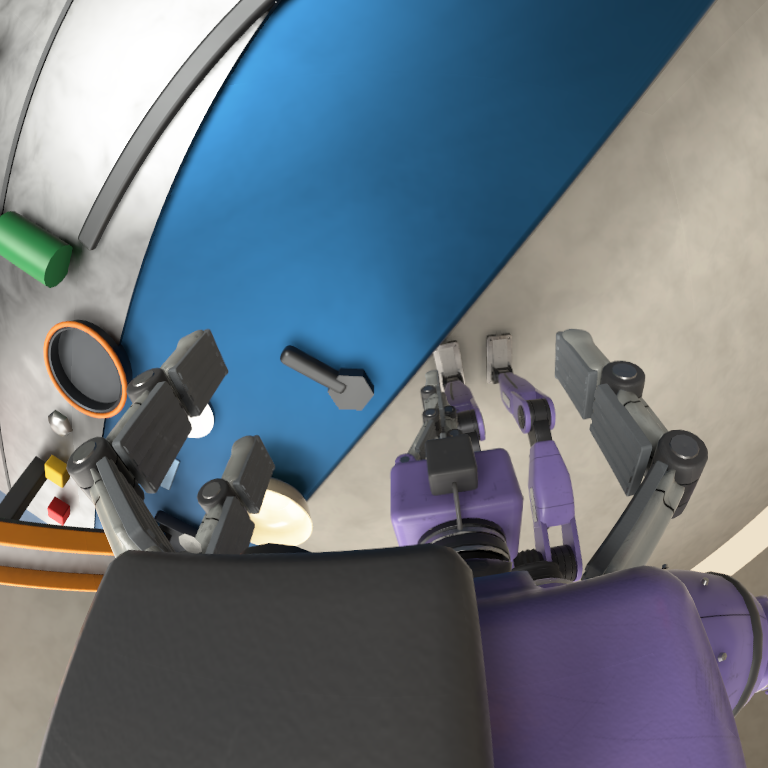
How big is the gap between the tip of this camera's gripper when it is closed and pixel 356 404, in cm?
33.3

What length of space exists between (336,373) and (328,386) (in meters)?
0.02

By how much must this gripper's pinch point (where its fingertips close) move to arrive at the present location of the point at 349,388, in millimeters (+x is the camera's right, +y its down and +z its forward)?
(-45, 7, 317)

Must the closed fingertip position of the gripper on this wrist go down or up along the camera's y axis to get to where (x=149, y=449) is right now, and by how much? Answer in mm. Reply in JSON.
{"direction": "down", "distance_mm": 20}

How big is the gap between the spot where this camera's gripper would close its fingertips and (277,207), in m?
0.31

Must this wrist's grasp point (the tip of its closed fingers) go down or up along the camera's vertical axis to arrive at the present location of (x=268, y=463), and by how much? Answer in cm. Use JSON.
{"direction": "down", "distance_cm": 3.8}

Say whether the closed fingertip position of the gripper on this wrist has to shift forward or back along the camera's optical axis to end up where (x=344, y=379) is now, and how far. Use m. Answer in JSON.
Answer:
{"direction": "forward", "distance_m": 0.311}

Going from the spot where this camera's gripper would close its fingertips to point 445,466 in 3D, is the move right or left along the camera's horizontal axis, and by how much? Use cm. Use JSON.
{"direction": "right", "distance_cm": 3.5}

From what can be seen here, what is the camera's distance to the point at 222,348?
1.525 feet

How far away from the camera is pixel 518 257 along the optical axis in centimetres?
127.7

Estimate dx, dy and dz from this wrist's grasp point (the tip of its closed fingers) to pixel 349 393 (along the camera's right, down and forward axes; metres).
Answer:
(-0.045, 0.013, 0.321)

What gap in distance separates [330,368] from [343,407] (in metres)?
0.05

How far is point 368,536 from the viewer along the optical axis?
2113 millimetres

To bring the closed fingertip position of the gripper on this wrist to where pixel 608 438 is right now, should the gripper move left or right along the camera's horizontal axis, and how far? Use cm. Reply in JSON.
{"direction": "right", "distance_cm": 6.3}

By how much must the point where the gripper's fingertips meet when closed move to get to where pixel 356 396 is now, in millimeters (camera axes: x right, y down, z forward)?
(-37, 17, 324)

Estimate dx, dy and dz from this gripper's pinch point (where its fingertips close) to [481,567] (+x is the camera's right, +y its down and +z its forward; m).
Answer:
(0.054, 0.110, 0.059)

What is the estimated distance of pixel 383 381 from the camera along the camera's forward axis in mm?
490

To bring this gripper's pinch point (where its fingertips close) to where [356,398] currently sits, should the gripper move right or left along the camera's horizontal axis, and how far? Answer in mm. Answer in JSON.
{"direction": "left", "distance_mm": 37}

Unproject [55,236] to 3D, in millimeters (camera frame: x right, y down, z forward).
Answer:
(-412, -185, 355)

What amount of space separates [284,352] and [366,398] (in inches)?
4.42
